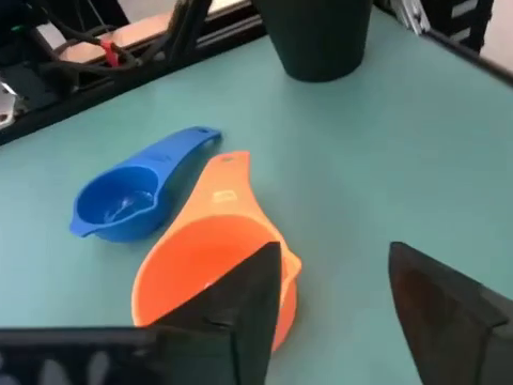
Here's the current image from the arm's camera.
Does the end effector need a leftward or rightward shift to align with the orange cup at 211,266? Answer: left
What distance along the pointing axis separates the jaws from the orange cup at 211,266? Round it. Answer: 3 inches
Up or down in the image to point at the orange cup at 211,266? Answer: down
